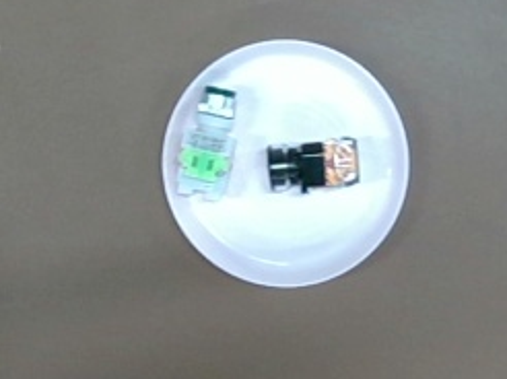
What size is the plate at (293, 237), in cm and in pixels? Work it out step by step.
Physical size ~ 18.5 cm
Opposite edges: (197, 76), (372, 250)
Size in pixels = sqrt((372 - 197)**2 + (250 - 76)**2) = 247 px
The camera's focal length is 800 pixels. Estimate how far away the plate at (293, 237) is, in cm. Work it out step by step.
Depth = focal length * physical size / size in pixels = 800 * 18.5 / 247 = 59.9 cm
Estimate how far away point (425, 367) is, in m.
0.634
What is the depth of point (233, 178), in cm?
61.2
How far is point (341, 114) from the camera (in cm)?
59.8
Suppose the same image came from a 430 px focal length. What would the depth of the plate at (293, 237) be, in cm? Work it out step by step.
Depth = focal length * physical size / size in pixels = 430 * 18.5 / 247 = 32.2 cm
